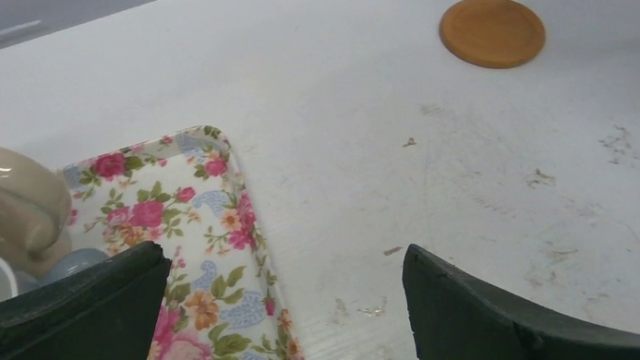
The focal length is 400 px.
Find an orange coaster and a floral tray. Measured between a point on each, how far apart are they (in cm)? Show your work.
Orange coaster: pixel (493, 32), depth ≈ 35.4 cm
Floral tray: pixel (159, 191), depth ≈ 30.0 cm
Offset across the image ≈ 31.5 cm
Depth offset = 35.4 − 30.0 = 5.4 cm
Straight-line distance = √(offset across the image² + depth offset²) = √(31.5² + 5.4²) = 32.0 cm
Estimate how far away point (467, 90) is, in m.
0.330
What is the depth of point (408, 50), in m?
0.359
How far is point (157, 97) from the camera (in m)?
0.353
